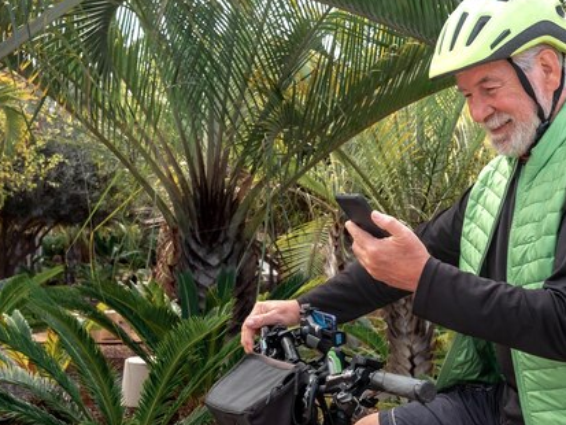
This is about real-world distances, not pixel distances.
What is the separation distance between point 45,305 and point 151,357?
1239 millimetres

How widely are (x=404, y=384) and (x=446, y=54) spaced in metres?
0.73

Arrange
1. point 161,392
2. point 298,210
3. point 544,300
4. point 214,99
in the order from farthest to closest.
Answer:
point 298,210 > point 214,99 > point 161,392 > point 544,300

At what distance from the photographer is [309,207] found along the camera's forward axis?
12.0 metres

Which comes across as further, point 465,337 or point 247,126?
point 247,126

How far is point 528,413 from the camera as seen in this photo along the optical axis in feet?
7.54

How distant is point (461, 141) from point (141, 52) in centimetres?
265

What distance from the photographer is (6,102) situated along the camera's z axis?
10123 mm

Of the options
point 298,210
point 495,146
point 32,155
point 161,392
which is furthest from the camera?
point 32,155

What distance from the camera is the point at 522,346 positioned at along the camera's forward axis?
2111 mm

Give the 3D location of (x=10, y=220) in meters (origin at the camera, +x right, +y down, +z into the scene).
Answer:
(-7.68, 0.21, 31.10)

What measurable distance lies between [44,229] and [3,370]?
34215 millimetres

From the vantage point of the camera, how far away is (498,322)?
2.09m

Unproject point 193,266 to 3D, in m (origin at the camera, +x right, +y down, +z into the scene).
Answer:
(-0.62, 0.37, 7.63)

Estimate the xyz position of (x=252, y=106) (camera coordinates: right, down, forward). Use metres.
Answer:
(-0.21, -0.75, 7.75)

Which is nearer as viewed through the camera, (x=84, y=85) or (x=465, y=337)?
(x=465, y=337)

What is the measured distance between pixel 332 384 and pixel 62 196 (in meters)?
26.8

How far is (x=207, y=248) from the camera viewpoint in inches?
301

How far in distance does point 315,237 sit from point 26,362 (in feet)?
12.7

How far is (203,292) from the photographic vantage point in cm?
758

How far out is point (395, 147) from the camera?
26.2 feet

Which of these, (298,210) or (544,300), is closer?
(544,300)

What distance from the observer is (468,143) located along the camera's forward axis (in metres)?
8.17
